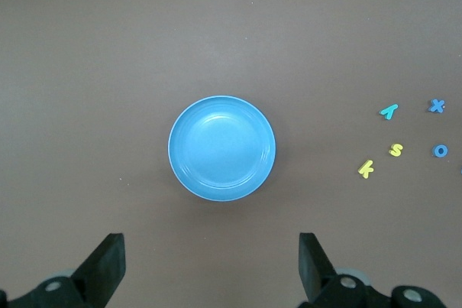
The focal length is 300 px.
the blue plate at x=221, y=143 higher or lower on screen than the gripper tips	higher
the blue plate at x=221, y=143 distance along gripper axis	15.7 inches
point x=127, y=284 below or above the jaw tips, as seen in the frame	below
